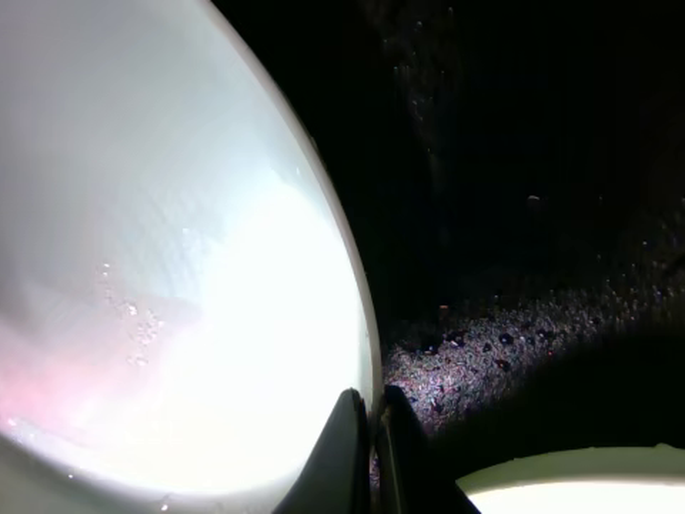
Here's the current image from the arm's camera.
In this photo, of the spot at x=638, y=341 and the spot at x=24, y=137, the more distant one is the spot at x=24, y=137.
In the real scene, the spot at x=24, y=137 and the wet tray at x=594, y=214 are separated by 13 centimetres, point to point.
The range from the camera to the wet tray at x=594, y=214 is 8 centimetres.
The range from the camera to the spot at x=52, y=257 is 13 centimetres.
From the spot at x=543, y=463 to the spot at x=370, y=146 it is 8 centimetres.
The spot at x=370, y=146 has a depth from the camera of 9 centimetres.
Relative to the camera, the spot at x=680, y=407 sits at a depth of 9 centimetres.
